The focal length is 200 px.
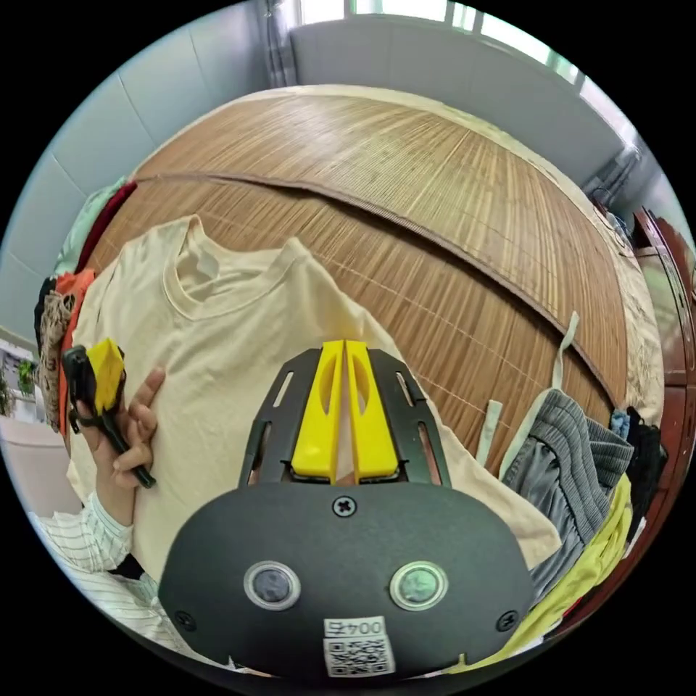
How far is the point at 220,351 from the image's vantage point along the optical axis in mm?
173

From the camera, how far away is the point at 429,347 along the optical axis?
173mm

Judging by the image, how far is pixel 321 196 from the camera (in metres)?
0.213

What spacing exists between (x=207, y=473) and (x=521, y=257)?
47.0cm

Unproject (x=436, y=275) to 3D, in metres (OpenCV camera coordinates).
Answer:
(0.089, -0.080, 0.188)

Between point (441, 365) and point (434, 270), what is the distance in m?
0.099

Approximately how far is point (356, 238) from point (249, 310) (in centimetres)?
13.4

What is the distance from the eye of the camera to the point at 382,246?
0.196 metres

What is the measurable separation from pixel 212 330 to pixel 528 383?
0.331 meters

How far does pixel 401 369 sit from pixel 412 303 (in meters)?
0.107

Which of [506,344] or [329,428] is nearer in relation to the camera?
[329,428]

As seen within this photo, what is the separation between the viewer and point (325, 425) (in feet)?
0.239

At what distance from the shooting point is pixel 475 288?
18.5cm

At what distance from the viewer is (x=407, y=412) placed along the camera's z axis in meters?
0.076

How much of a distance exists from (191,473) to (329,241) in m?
0.297

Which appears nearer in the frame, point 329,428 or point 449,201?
point 329,428

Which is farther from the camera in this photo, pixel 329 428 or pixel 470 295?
pixel 470 295

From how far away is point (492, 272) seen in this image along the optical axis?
0.190 metres

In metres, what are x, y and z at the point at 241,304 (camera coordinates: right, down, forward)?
(-0.104, -0.048, 0.176)

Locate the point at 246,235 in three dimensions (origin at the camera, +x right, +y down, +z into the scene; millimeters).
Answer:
(-124, -143, 203)

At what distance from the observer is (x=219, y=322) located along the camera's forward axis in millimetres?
174
